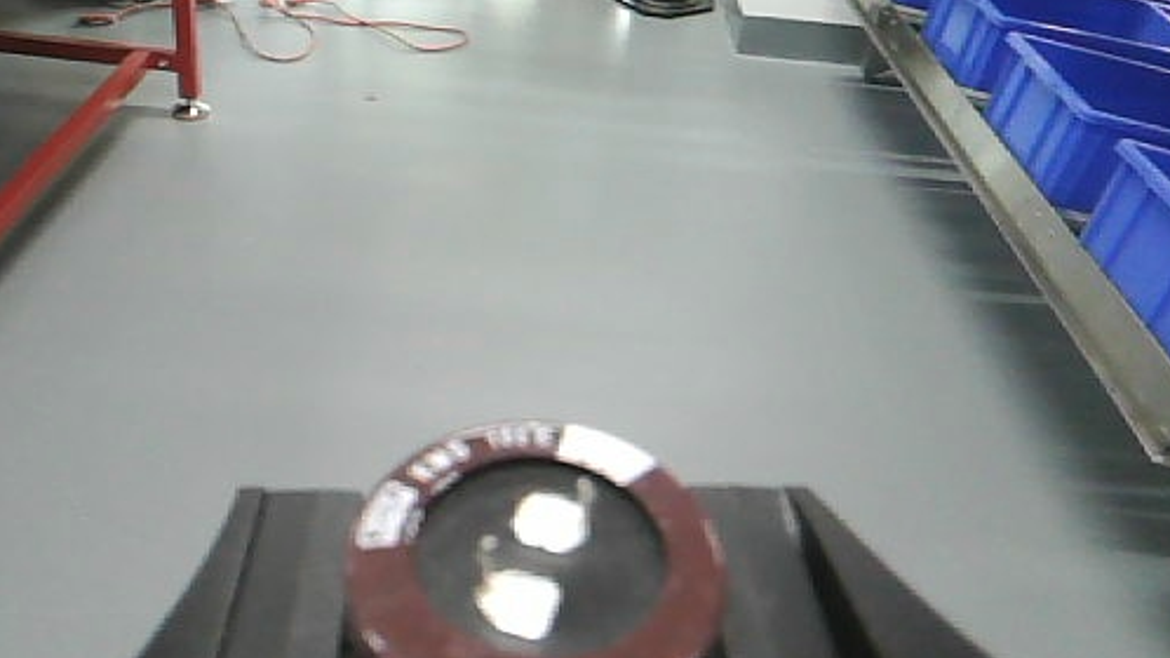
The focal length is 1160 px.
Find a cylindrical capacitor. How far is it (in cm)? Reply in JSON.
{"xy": [534, 569], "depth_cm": 9.5}
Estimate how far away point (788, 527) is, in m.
0.112
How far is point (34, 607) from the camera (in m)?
1.416
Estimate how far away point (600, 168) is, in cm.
252.4
